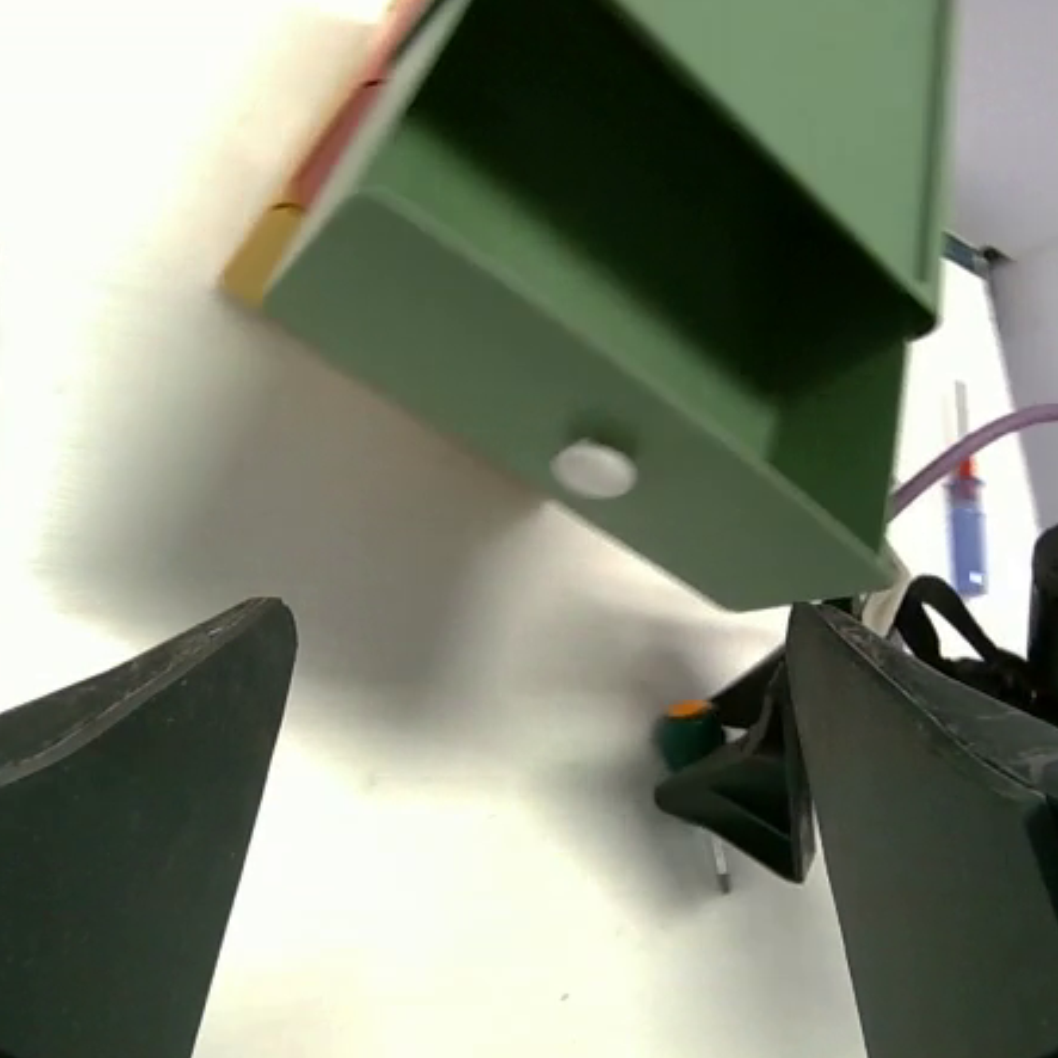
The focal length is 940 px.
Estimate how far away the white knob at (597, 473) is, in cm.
25.7
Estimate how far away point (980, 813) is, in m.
0.08
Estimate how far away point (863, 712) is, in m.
0.11
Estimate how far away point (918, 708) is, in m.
0.10
